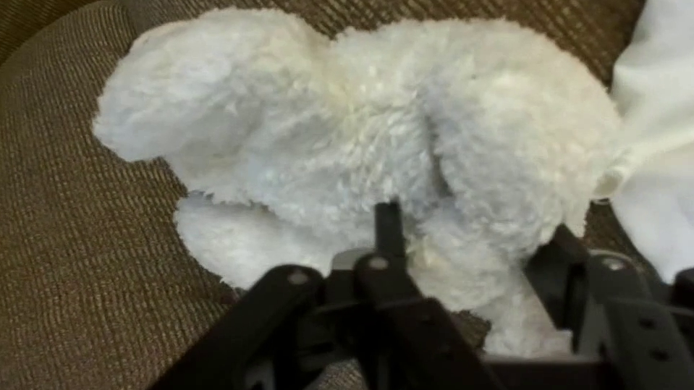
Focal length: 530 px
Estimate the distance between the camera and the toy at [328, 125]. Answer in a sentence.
The camera sees the toy at [328, 125] at a depth of 142 mm.
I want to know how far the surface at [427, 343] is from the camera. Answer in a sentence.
Relative to the camera, the surface at [427, 343] sits at a depth of 91 mm.
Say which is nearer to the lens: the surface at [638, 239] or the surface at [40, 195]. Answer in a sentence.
Comparing the surface at [638, 239] with the surface at [40, 195], the nearer to the camera is the surface at [638, 239].
